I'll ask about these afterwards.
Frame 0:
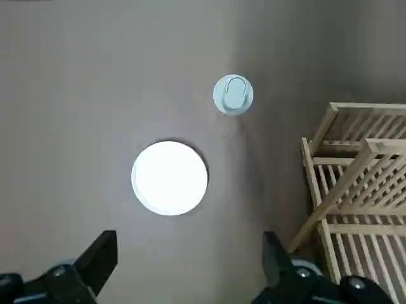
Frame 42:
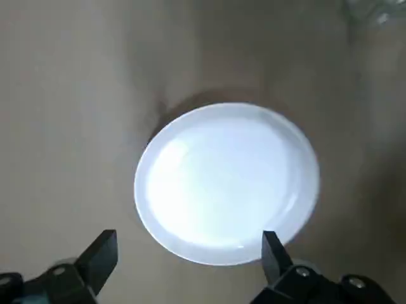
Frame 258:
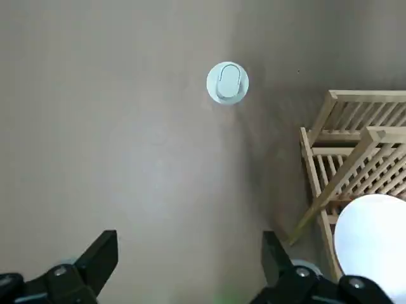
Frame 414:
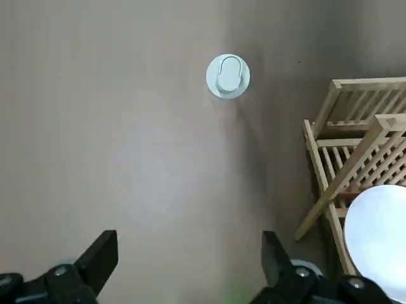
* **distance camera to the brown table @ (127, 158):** 23 in
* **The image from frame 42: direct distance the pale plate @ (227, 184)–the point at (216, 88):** 4 in
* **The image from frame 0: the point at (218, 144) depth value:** 24 in
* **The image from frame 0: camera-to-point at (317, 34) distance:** 22 in
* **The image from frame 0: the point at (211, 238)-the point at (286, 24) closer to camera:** The point at (286, 24)
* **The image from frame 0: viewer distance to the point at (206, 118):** 23 in
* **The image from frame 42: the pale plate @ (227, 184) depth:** 11 in
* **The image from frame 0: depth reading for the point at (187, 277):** 26 in
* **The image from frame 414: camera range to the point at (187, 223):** 24 in
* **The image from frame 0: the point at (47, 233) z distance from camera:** 25 in
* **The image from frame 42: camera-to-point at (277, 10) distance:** 8 in
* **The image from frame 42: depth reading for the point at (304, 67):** 9 in
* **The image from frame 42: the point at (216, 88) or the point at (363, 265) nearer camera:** The point at (216, 88)
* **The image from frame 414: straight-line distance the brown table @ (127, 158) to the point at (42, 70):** 11 in
